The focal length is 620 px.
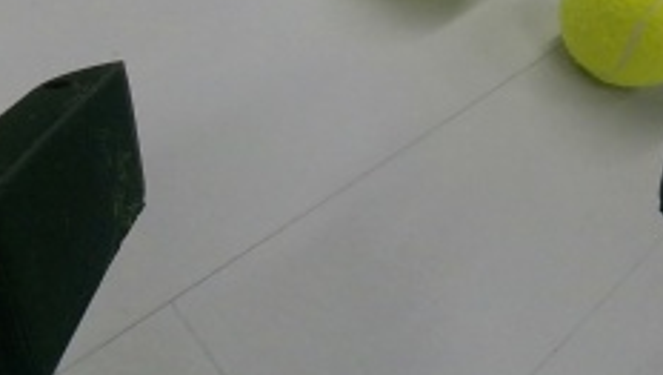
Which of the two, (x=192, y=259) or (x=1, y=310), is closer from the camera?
(x=1, y=310)

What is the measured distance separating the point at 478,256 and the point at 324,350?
6.5 centimetres

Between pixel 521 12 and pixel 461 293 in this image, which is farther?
pixel 521 12

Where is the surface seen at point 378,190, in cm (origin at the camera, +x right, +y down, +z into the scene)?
(1.8, 0.1, 23.2)

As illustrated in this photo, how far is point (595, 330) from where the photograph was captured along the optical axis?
0.21 m

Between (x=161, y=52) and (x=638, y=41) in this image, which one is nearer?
(x=638, y=41)

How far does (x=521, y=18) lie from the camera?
298 mm

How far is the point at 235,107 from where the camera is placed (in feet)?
0.81

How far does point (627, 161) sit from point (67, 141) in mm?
234

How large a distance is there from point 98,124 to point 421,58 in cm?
20.7

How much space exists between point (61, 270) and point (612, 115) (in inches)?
9.82

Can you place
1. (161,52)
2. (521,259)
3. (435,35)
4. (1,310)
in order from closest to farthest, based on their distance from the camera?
(1,310), (521,259), (161,52), (435,35)

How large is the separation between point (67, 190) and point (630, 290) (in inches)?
7.90

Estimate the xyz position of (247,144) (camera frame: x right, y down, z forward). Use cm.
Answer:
(-3.2, -1.7, 23.8)

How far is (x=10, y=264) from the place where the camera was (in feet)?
0.23

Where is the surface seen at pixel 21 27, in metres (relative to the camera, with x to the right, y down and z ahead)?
(-0.130, -0.067, 0.262)

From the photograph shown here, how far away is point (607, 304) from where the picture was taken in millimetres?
215

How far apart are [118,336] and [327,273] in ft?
0.22

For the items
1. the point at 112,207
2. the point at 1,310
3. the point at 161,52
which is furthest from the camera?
the point at 161,52

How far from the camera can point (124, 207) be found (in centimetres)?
9.6

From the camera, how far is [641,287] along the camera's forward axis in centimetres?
22.0

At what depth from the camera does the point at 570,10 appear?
0.26m

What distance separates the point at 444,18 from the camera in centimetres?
29.1
